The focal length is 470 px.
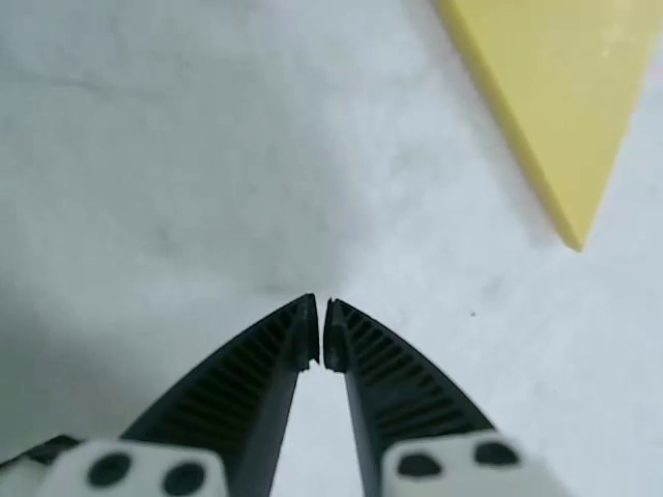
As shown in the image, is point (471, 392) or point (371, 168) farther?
point (471, 392)

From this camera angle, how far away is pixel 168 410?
8.7 cm

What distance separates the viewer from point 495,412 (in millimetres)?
154

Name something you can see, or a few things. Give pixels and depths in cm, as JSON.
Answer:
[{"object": "yellow triangle", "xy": [549, 93], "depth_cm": 11.3}]

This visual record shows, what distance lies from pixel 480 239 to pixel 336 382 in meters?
0.062

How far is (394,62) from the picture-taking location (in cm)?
11.5

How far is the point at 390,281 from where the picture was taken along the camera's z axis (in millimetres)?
135

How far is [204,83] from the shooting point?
0.115 metres

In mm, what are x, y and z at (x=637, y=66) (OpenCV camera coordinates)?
(71, -44, 112)

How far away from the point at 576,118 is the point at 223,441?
108 mm

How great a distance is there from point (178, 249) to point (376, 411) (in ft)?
0.238

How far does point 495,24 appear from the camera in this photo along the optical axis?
10.7 cm

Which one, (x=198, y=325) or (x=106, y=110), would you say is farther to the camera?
(x=198, y=325)

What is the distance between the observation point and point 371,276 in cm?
13.4

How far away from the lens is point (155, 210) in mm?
125

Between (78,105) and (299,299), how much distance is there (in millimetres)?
73

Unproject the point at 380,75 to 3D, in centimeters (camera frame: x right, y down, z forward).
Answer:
(0.9, -4.3, 11.6)

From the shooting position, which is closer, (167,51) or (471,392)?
(167,51)
